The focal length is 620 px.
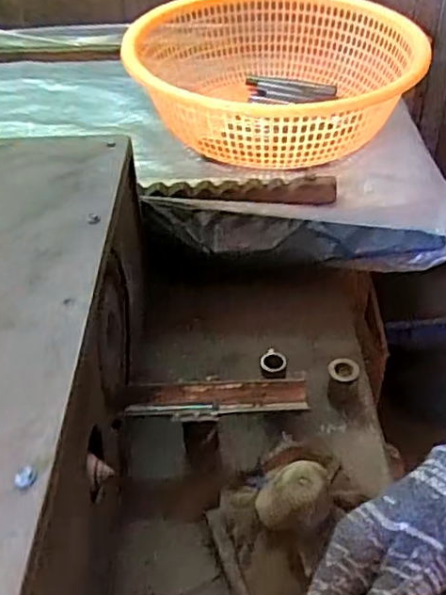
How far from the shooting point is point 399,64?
0.888m

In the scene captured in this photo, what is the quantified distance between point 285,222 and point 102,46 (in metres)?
0.654

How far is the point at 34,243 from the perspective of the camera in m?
0.541

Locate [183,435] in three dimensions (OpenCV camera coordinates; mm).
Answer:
(-41, 140, 642)

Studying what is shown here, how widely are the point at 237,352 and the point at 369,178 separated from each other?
286mm

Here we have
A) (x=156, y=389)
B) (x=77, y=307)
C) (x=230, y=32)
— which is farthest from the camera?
(x=230, y=32)

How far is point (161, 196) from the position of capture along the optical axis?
76.0cm

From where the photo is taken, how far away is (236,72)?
3.372 ft

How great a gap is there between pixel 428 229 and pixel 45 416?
51.3 cm

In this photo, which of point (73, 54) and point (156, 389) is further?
point (73, 54)

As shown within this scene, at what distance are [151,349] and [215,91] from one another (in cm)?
51.3

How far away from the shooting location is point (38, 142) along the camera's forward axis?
0.688m

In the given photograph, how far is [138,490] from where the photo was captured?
60.0cm

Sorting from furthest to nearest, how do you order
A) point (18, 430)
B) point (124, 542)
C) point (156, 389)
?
point (156, 389) → point (124, 542) → point (18, 430)

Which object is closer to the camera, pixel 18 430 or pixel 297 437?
pixel 18 430

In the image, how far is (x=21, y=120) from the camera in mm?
922

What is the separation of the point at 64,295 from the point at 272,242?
0.325 meters

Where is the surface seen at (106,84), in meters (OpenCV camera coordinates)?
(-0.189, -0.346, 1.007)

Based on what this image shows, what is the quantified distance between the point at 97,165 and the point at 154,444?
11.57 inches

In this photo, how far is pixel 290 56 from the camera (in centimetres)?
101.2

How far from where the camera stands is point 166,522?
0.581 m

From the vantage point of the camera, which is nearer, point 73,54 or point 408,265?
point 408,265

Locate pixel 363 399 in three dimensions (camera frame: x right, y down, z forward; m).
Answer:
(0.151, 0.109, 0.668)
